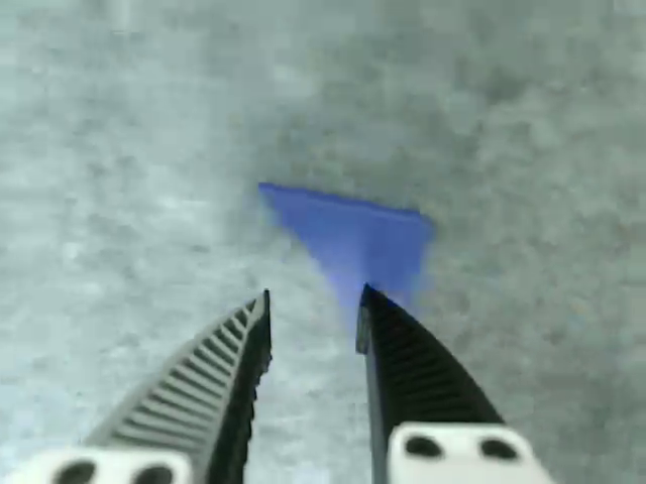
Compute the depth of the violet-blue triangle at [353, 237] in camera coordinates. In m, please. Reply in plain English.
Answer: Its depth is about 0.134 meters.
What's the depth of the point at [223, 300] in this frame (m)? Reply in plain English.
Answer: The camera is 0.141 meters from the point at [223, 300].
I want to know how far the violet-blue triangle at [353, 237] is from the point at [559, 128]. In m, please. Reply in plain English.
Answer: Around 0.063 meters, point to point.
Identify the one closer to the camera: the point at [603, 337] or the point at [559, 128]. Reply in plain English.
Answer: Closer: the point at [559, 128]
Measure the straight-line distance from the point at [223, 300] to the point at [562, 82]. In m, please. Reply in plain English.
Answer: Straight line: 0.113 meters.
